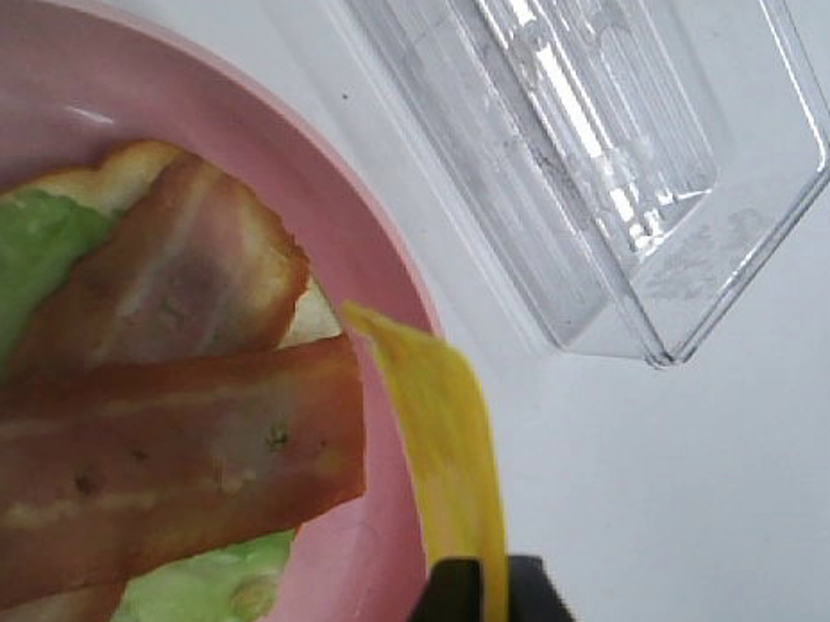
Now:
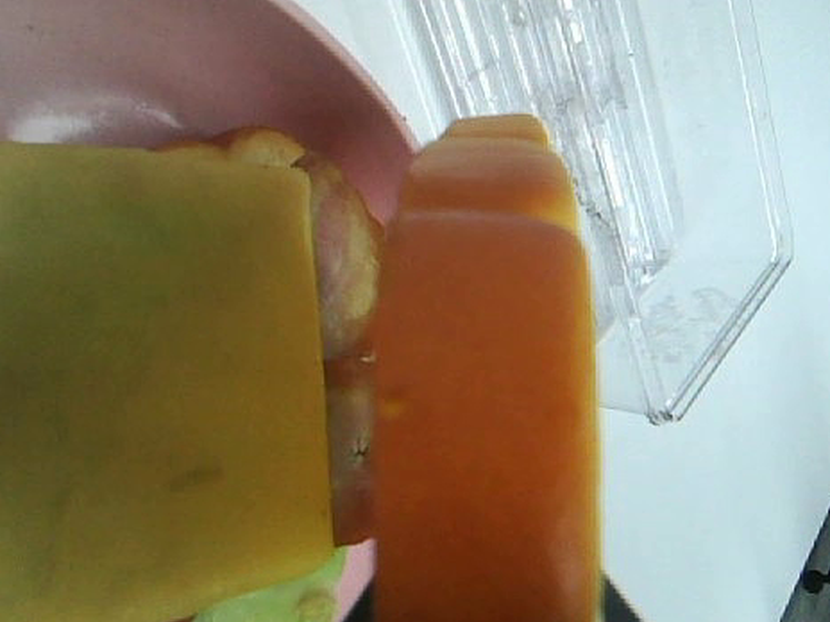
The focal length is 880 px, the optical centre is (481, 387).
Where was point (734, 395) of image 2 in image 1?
[826, 321]
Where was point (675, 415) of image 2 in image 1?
[680, 357]
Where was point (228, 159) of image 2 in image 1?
[95, 177]
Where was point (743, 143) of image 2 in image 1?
[766, 44]
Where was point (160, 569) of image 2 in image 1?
[52, 576]
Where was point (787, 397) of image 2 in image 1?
out of view
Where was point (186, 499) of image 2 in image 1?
[73, 509]
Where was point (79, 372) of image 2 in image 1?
out of view
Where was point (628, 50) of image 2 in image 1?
out of view
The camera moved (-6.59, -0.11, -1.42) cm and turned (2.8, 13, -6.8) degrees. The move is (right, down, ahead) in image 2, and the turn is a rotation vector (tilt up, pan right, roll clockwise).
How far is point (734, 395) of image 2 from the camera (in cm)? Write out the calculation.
Same point in image 1: (826, 321)
Lens distortion: small
With the camera's turn undone = (826, 321) rotated by (-2.8, -13, 6.8) degrees = (614, 394)
Shift in x = 614 - 734 = -120 px
Pixels from centre = 614 - 481 = 133 px
Depth = (focal length × move right - pixels from centre × move ahead) / shift = (880 × (-6.59) - 133 × (-1.42)) / (-120) = (-5799.2 - (-188.86)) / (-120) = -5610.34 / (-120) = 46.8 cm
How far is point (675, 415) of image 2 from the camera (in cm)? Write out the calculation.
Same point in image 1: (680, 357)
Lens distortion: small
With the camera's turn undone = (680, 357) rotated by (-2.8, -13, 6.8) degrees = (477, 412)
Shift in x = 477 - 675 = -198 px
Pixels from centre = 477 - 481 = -4 px
Depth = (focal length × move right - pixels from centre × move ahead) / shift = (880 × (-6.59) - (-4) × (-1.42)) / (-198) = (-5799.2 - 5.68) / (-198) = -5804.88 / (-198) = 29.3 cm
